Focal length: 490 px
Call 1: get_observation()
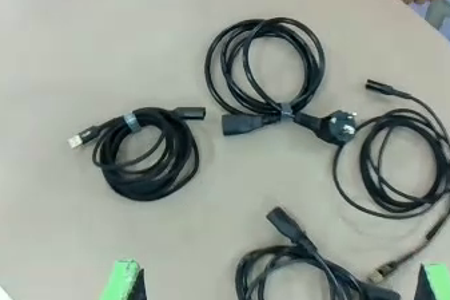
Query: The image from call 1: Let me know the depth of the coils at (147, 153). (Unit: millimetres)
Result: 521
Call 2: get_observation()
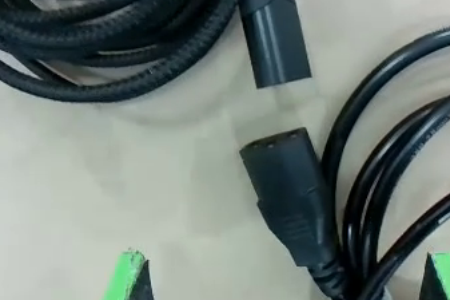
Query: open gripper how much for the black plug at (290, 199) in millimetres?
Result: 23
